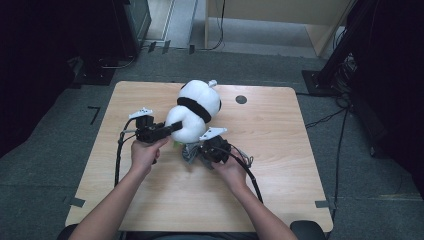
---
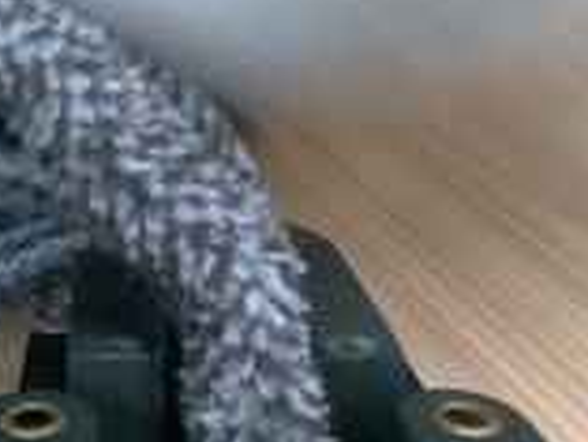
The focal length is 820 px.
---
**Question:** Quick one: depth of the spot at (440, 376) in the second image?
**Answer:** 16.0 cm.

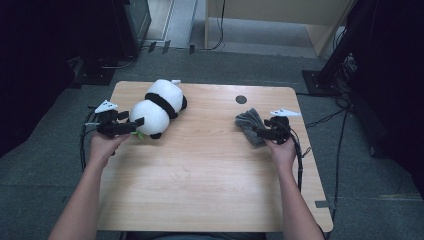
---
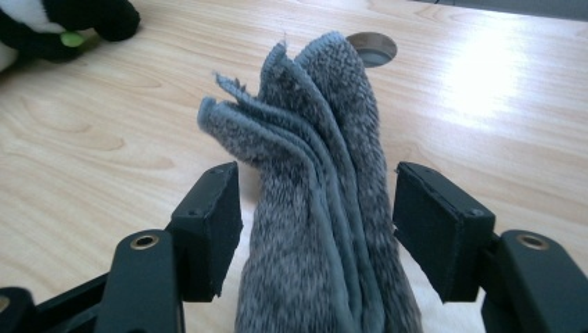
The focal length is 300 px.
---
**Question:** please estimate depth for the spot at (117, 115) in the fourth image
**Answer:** 24.4 cm.

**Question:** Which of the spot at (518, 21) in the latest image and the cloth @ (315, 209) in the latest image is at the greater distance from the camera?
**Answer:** The spot at (518, 21) in the latest image.

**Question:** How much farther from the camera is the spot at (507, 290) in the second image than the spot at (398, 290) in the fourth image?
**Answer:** 7.2 cm.

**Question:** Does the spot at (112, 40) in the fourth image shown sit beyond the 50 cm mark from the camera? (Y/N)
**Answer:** N.

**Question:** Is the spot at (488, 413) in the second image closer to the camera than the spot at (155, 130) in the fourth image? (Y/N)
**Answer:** Y.

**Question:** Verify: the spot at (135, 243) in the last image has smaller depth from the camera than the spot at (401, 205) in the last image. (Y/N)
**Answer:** Y.

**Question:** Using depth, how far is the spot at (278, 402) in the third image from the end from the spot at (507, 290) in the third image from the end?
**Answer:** 10.7 cm.

